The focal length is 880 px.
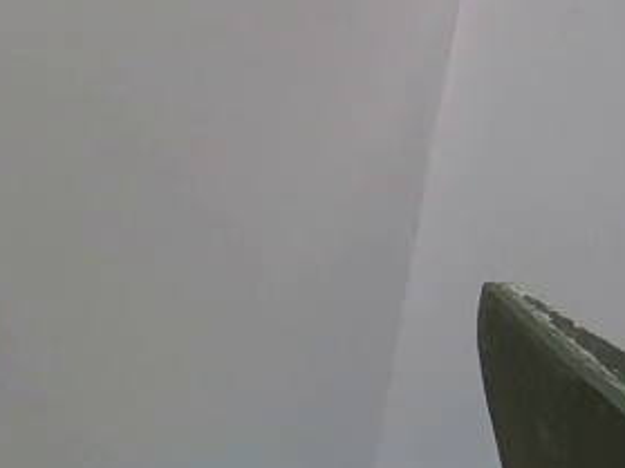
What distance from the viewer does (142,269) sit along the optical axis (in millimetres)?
865

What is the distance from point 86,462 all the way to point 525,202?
0.570m

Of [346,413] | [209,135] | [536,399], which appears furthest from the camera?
[346,413]

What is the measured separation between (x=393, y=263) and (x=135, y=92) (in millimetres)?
476

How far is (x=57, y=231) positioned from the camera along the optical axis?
78.2 centimetres

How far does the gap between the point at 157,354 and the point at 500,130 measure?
0.487 metres

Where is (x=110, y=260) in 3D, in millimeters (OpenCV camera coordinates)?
(-193, 25, 835)

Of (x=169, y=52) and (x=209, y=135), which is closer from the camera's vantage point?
(x=169, y=52)

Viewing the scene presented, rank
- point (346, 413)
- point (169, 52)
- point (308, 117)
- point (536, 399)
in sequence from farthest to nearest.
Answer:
point (346, 413), point (308, 117), point (169, 52), point (536, 399)

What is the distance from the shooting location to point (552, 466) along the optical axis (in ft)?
0.362

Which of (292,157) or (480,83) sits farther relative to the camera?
(480,83)

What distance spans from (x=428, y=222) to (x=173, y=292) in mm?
396

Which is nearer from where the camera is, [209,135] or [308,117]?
[209,135]

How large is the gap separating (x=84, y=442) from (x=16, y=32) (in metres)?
0.415

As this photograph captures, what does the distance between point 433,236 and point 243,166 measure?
33.8 cm

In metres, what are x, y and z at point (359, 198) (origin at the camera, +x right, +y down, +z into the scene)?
(0.056, -0.045, 1.063)

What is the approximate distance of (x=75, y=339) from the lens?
83.4 centimetres

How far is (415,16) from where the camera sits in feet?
3.402

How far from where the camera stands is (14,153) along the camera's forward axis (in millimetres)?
728

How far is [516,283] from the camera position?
1069 millimetres

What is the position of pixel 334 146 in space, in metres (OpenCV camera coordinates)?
(0.025, -0.102, 1.006)

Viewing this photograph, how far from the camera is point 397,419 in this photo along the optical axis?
4.013 feet

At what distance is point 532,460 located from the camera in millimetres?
118
